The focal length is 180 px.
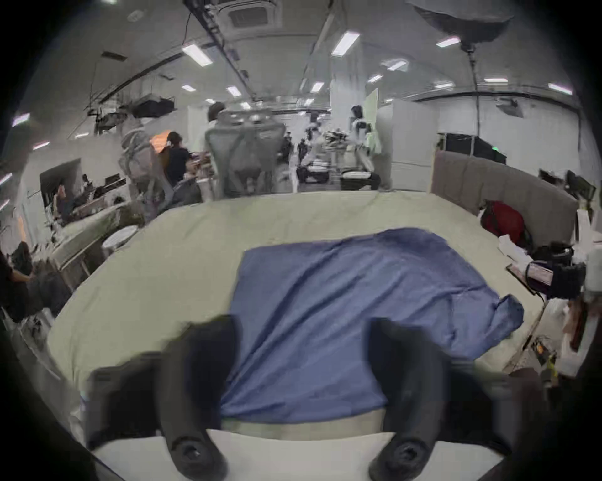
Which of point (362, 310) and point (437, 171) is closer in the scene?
point (362, 310)

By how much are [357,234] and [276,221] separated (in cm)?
32.6

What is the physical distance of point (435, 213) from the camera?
0.79m

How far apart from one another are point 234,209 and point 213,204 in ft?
0.80

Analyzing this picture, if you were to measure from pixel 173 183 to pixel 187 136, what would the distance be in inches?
211.94

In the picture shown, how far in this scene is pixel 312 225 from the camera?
67.6cm

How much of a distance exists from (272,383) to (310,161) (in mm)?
3951

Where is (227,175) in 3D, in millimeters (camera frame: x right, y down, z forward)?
(-501, -443, 1094)

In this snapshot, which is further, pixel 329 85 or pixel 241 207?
pixel 329 85

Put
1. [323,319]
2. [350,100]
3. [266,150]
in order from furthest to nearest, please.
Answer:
[350,100] > [266,150] > [323,319]

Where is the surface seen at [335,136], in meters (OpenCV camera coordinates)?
(0.577, -1.777, 2.652)

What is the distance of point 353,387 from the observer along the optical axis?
0.635ft

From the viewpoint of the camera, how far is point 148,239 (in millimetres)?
642

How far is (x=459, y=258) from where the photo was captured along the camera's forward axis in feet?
1.25

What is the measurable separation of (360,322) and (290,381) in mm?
162

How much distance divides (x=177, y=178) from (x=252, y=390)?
1.71m

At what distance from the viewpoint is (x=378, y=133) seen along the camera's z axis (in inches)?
118.84

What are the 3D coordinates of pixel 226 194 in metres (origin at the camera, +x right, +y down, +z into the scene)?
(-0.539, -0.334, 1.194)

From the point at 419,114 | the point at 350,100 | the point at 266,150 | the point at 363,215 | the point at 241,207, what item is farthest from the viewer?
the point at 350,100

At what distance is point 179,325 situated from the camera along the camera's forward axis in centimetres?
28.5

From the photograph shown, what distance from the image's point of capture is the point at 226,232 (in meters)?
0.65

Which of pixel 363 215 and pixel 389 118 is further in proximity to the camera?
pixel 389 118

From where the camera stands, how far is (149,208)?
1.12m
